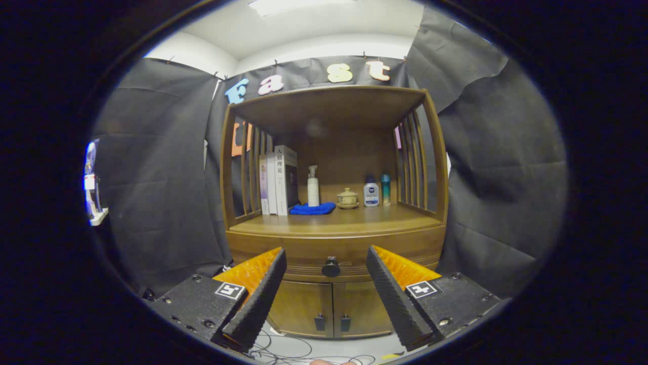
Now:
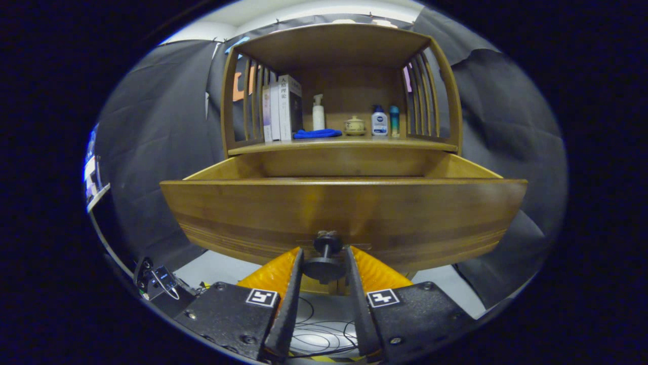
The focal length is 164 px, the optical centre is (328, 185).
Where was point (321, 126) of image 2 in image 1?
[315, 200]
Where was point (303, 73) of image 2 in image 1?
[298, 138]
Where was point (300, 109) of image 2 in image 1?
[296, 180]
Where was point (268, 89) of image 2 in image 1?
[264, 159]
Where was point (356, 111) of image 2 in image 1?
[349, 181]
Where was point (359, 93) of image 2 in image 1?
[352, 162]
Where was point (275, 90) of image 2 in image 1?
[272, 162]
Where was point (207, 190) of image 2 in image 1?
hidden
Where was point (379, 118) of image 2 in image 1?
[371, 189]
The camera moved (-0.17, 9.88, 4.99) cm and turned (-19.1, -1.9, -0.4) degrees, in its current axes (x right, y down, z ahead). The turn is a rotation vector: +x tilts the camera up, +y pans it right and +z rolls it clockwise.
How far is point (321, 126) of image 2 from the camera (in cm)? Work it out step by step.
Match in image 1: (315, 200)
Lens distortion: too large to triangulate
Depth by eye ~ 57.4 cm
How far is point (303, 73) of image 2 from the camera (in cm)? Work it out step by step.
Match in image 1: (298, 138)
Lens distortion: too large to triangulate
Depth by eye ~ 51.8 cm
